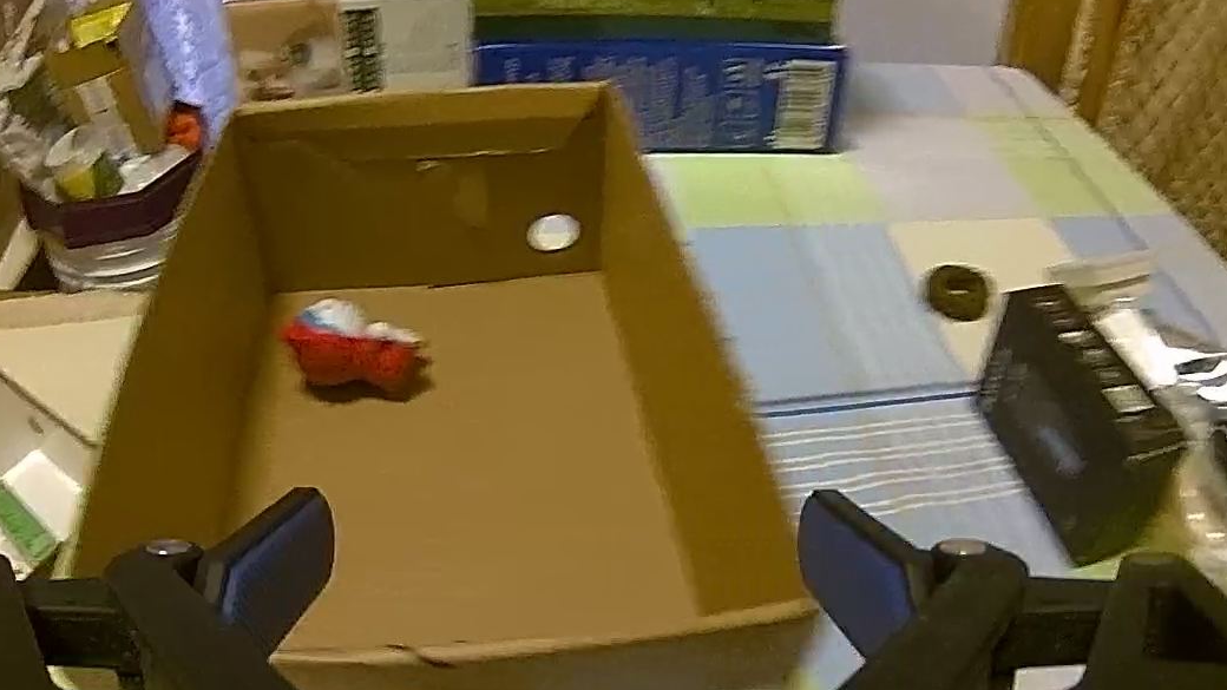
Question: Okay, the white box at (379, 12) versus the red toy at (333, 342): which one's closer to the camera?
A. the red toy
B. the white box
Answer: A.

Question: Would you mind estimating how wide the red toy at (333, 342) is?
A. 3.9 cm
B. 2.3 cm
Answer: A.

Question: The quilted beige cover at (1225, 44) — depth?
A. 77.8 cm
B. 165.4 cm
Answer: A.

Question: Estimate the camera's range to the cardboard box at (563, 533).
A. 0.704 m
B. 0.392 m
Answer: B.

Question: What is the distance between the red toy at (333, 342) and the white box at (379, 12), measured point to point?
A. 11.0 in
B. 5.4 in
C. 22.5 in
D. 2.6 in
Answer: A.

